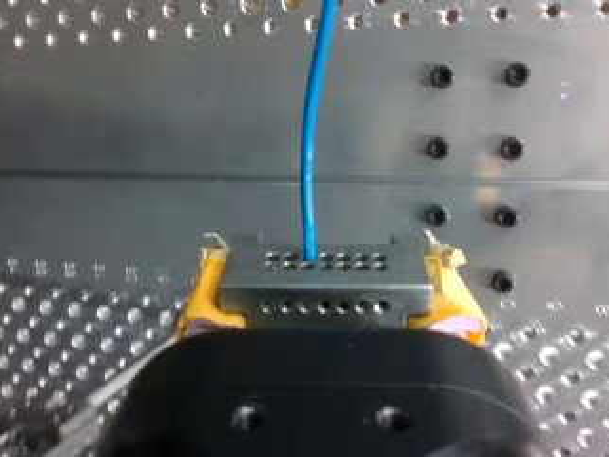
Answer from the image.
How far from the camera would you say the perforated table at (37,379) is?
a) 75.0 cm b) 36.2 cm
b) 36.2 cm
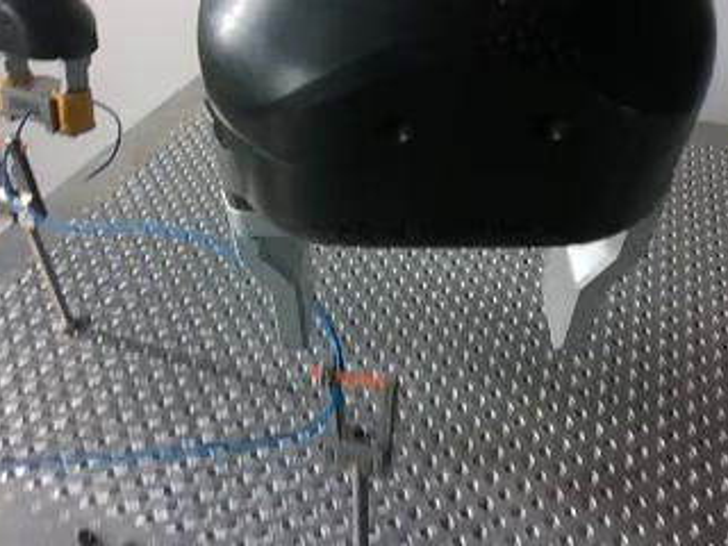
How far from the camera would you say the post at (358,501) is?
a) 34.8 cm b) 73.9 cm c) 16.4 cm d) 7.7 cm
a) 34.8 cm
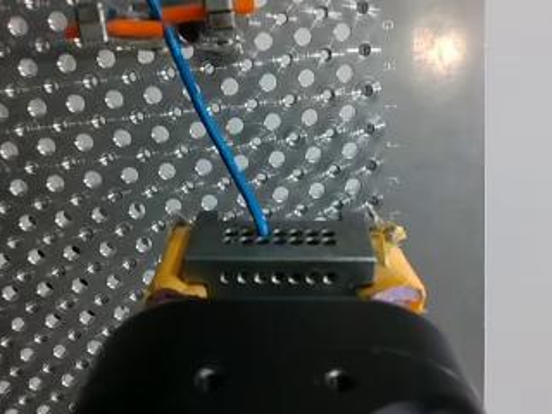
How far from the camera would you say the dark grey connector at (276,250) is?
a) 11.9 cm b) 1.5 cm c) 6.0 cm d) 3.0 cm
a) 11.9 cm
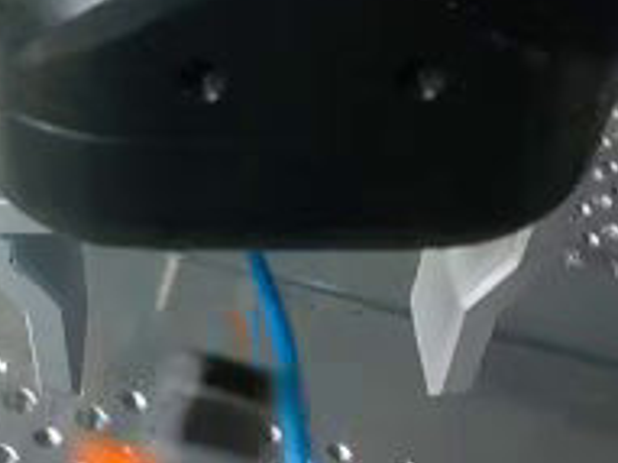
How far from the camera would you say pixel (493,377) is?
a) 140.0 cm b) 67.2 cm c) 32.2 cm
c) 32.2 cm
